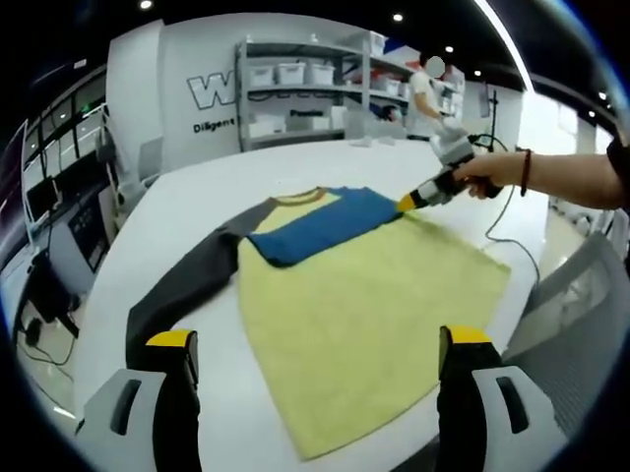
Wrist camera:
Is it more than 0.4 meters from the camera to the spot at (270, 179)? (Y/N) Y
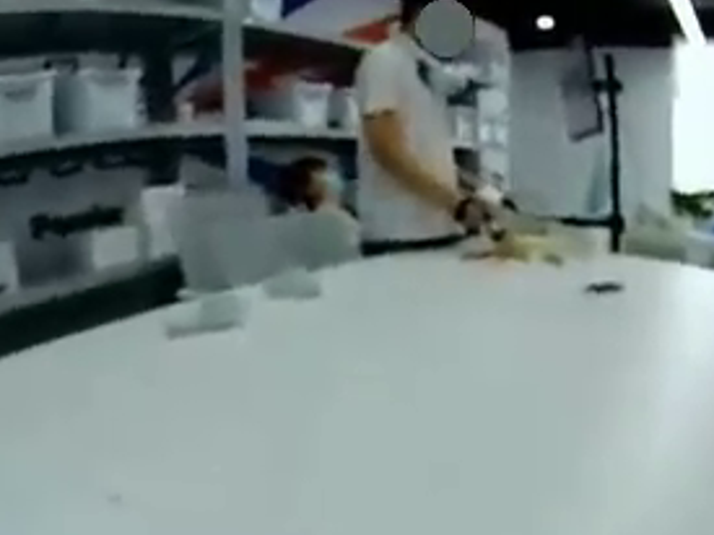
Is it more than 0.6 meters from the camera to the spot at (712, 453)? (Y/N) N
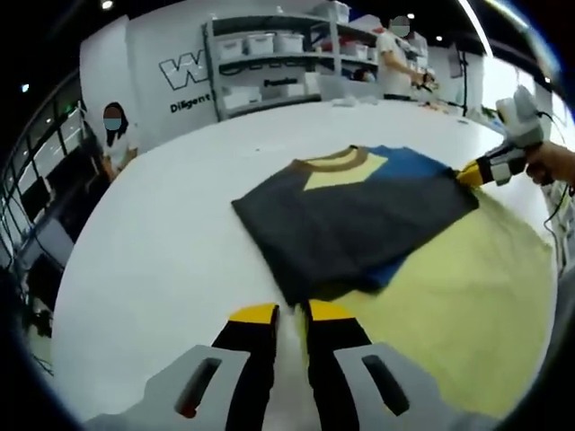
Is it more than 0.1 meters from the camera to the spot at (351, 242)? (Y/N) Y
